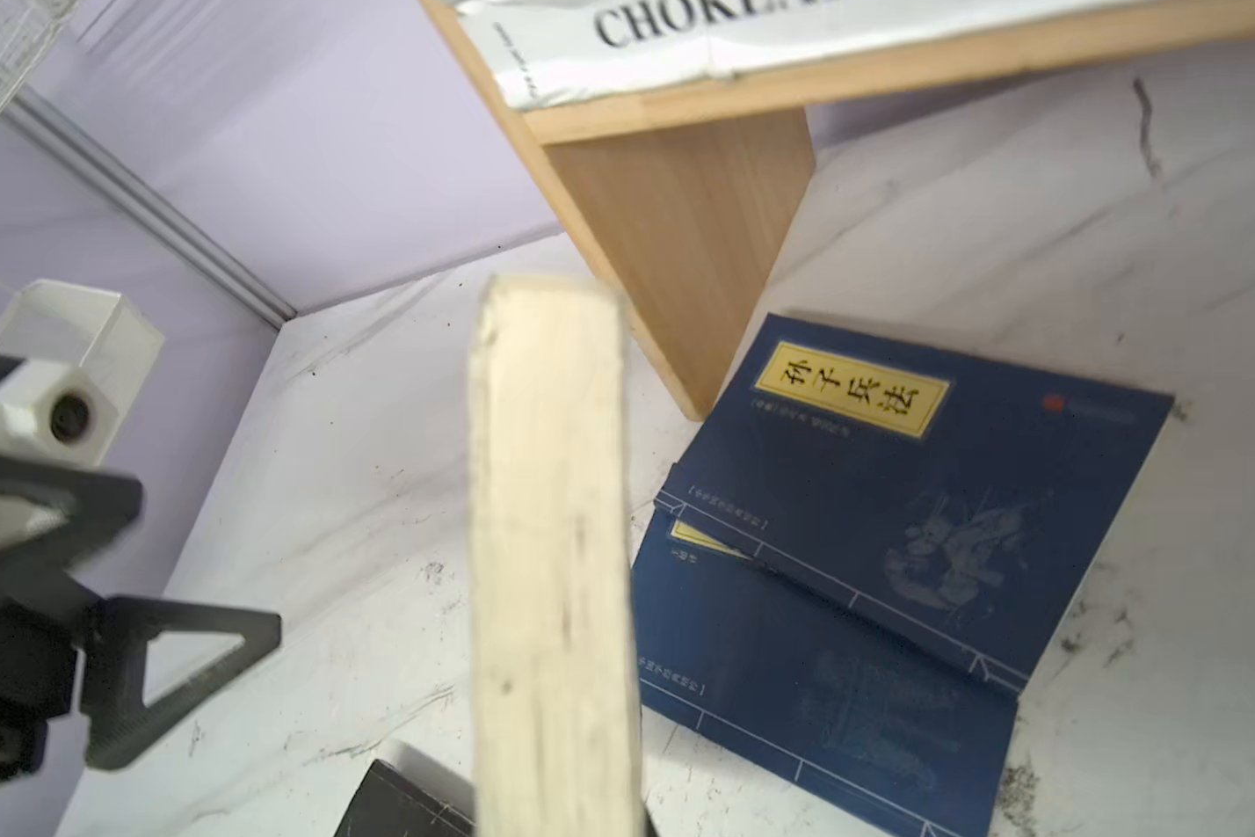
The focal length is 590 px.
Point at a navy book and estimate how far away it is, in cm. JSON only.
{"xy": [921, 476], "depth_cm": 27.5}
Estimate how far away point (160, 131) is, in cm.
60.2
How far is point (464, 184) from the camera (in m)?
0.566
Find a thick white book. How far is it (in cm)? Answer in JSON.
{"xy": [576, 40], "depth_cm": 18.0}
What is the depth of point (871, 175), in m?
0.390
